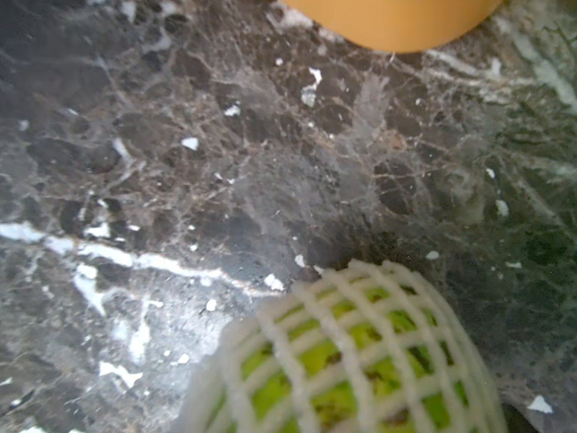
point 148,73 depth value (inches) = 5.6
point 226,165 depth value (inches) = 5.4
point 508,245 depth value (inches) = 4.3
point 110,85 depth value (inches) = 5.8
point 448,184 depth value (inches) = 4.5
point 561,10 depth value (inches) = 4.0
